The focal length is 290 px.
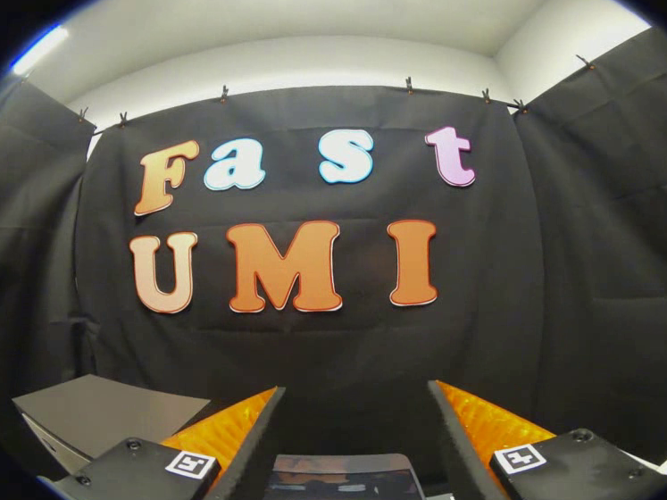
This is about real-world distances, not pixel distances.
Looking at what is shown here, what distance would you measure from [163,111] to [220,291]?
1.170 metres

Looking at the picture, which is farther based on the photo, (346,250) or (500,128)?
(500,128)

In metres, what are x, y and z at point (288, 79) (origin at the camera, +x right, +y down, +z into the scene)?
(-0.252, -1.024, 1.274)

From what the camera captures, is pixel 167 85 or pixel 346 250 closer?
pixel 346 250

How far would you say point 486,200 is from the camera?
3.383 ft

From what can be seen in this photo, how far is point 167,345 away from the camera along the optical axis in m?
0.936

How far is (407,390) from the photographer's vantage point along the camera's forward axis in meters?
0.885

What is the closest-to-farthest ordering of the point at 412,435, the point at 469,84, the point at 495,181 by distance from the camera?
the point at 412,435 < the point at 495,181 < the point at 469,84

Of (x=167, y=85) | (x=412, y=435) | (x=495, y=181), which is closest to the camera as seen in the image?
(x=412, y=435)

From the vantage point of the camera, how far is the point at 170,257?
98.8cm

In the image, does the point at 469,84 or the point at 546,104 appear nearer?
the point at 546,104

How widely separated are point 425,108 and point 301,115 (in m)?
0.556

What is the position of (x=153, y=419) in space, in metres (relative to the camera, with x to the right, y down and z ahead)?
(-0.342, 0.338, 0.368)

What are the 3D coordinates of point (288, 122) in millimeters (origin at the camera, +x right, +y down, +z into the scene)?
(-197, -620, 1126)

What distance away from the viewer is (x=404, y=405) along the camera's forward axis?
0.875 m

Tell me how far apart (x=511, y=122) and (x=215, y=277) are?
5.071ft

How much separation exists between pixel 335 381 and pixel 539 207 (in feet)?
3.703

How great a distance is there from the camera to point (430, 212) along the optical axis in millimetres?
1013

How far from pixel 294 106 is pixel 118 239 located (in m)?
1.006

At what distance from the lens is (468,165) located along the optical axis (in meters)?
1.072

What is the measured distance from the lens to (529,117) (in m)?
1.049

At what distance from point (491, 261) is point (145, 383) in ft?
4.982

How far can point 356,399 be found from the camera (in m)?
0.880
